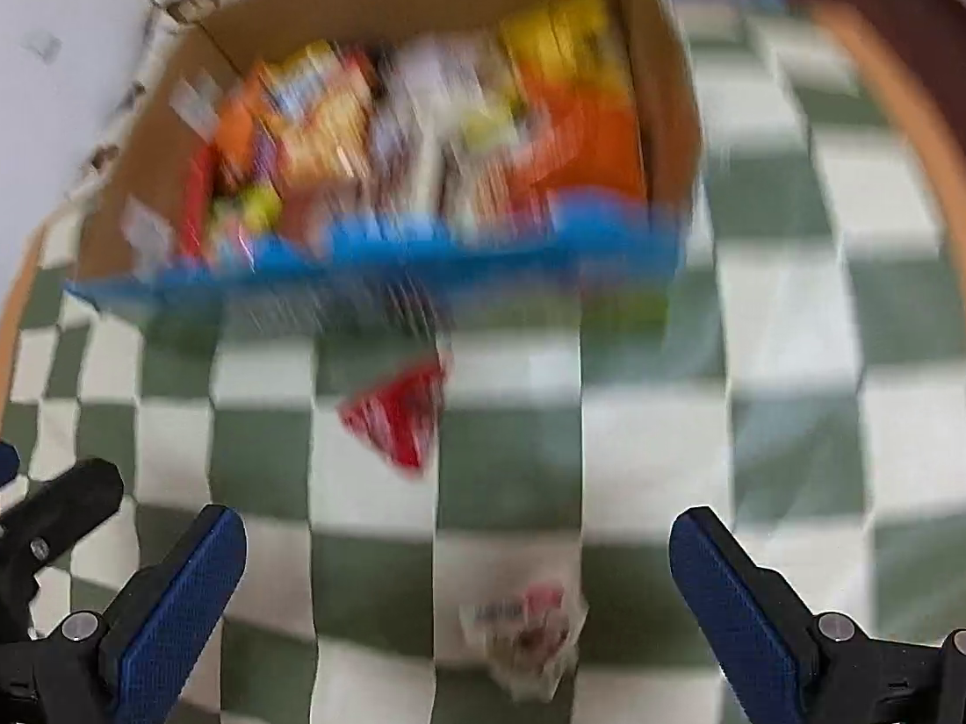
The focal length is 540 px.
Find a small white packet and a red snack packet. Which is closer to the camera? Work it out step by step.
Small white packet: pixel (530, 631), depth ≈ 25.4 cm
Red snack packet: pixel (397, 418), depth ≈ 29.9 cm
Depths: 25.4 < 29.9
Answer: small white packet
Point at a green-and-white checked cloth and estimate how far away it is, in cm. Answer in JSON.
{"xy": [766, 465], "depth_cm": 23.5}
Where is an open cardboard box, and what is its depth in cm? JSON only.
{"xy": [666, 113], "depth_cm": 21.4}
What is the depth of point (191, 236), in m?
0.328
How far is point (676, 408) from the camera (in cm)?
25.7
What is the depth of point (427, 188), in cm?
26.5
